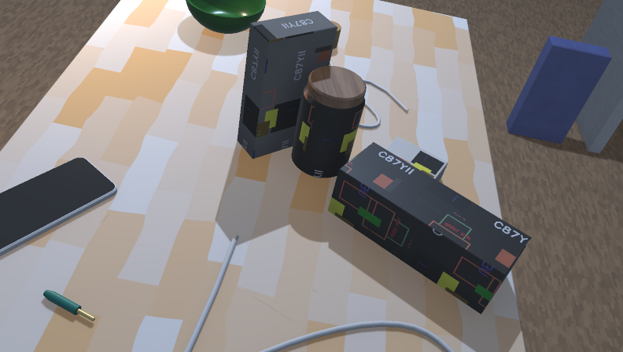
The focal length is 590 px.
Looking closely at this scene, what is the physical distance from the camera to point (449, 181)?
0.764 m

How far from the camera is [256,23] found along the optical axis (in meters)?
0.639

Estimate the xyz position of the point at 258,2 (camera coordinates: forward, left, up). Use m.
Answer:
(0.954, 0.085, 0.279)

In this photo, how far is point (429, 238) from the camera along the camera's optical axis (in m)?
0.609

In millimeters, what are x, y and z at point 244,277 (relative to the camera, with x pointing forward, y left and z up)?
(599, 68, -103)

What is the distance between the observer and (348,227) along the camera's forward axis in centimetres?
67.4

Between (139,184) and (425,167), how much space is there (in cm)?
33.9

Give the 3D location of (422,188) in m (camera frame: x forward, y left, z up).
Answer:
(0.641, -0.120, -0.014)

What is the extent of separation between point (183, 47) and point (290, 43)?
0.989ft

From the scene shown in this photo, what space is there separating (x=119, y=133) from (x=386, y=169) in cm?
32.6

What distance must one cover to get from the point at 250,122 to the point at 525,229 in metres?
1.374

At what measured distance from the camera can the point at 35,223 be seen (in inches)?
23.36

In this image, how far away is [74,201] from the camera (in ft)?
2.042

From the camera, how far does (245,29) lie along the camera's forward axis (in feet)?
3.026

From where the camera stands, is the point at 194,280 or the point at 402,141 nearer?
the point at 194,280

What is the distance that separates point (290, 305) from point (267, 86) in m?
0.241

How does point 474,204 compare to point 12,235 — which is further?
point 474,204

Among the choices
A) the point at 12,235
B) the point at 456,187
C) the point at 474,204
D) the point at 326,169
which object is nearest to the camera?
the point at 12,235

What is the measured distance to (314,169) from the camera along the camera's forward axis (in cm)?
71.0

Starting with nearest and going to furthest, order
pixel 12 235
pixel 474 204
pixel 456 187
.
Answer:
pixel 12 235, pixel 474 204, pixel 456 187

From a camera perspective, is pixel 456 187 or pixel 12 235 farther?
pixel 456 187

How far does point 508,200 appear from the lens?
1926mm

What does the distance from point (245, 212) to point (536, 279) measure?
1281 millimetres
